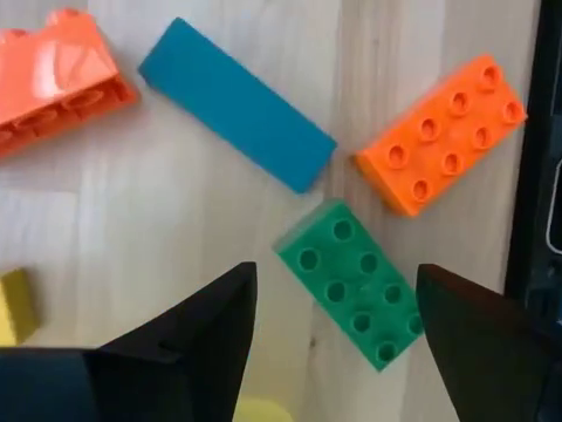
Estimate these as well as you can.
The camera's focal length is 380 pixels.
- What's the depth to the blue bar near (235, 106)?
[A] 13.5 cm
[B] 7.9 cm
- A
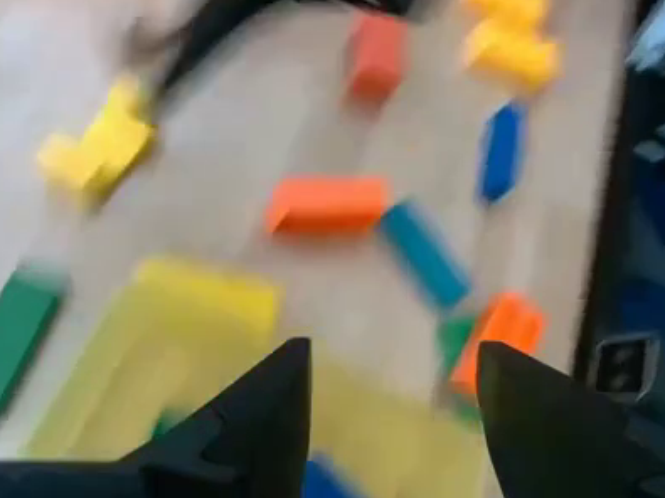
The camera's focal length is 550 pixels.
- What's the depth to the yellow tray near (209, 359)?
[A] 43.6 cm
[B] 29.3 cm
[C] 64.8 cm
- B
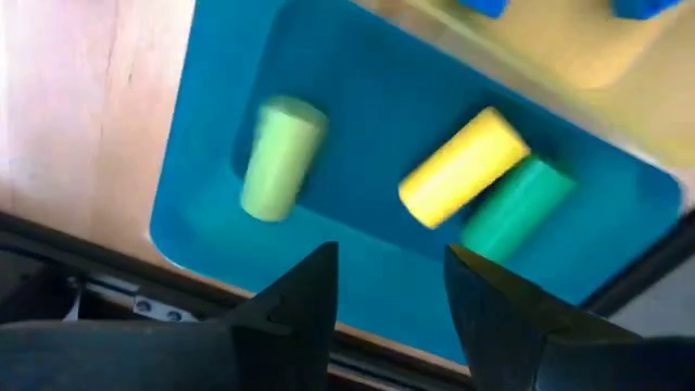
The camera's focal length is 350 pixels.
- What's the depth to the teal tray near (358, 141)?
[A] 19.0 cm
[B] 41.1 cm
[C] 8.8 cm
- A
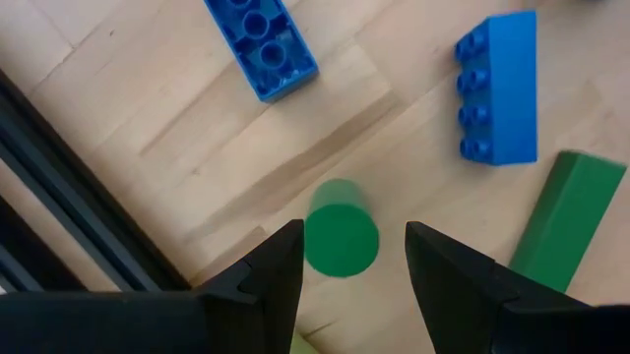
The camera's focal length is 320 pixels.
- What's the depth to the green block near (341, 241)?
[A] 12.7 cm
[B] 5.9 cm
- A
